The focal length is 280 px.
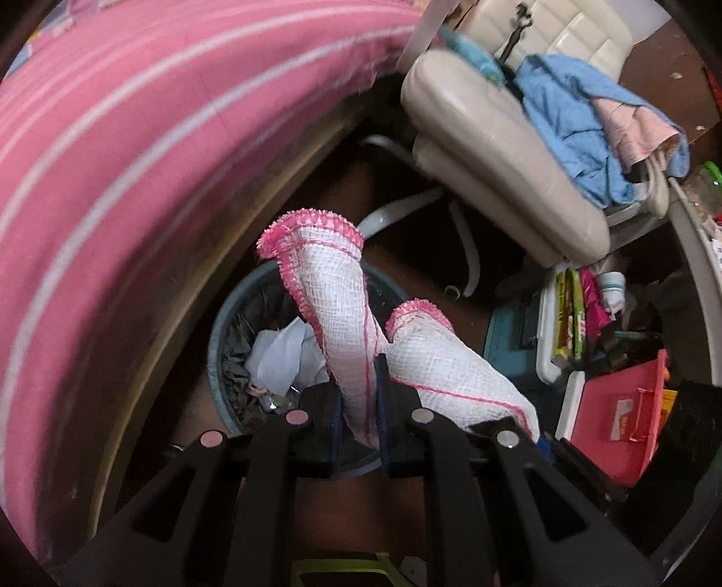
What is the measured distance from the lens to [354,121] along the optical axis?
583 millimetres

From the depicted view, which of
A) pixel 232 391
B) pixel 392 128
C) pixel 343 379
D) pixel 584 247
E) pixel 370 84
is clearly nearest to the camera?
pixel 343 379

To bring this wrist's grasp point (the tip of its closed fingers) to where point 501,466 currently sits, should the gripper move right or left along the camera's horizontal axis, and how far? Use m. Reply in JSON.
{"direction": "right", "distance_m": 0.036}

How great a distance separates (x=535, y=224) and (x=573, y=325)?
1.107 ft

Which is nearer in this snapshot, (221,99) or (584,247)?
(221,99)

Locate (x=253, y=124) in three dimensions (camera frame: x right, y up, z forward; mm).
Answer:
(-106, 170, 227)

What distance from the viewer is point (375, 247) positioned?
0.75 meters

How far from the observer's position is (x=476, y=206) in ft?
1.41

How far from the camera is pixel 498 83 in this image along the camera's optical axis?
16.36 inches

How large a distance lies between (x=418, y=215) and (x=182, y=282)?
0.73 m

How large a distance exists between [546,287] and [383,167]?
63.1 cm

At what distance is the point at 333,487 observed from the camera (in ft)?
1.76

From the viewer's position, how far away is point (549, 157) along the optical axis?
35.9 cm

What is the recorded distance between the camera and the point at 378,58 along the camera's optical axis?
0.38 m

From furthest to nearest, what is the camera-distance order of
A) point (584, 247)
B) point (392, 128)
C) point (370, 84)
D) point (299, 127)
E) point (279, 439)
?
1. point (392, 128)
2. point (370, 84)
3. point (584, 247)
4. point (299, 127)
5. point (279, 439)

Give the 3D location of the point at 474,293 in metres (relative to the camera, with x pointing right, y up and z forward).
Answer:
(0.372, 0.006, 0.845)

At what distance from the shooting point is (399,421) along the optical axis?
0.248 ft

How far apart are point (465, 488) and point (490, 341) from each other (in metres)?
0.83

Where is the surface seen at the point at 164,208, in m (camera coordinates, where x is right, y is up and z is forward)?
(-0.154, 0.069, 0.174)

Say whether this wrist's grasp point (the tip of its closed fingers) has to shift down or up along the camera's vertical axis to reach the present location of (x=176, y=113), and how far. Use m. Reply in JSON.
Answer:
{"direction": "up", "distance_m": 0.183}

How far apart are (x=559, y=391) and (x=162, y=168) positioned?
790 millimetres

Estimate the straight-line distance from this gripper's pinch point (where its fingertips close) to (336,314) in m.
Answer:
0.05

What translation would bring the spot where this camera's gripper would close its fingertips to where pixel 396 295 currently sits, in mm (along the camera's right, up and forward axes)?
(50, 35, 233)

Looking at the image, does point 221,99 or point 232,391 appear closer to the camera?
point 221,99

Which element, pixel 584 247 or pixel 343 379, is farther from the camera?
pixel 584 247

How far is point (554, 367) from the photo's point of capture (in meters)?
0.53
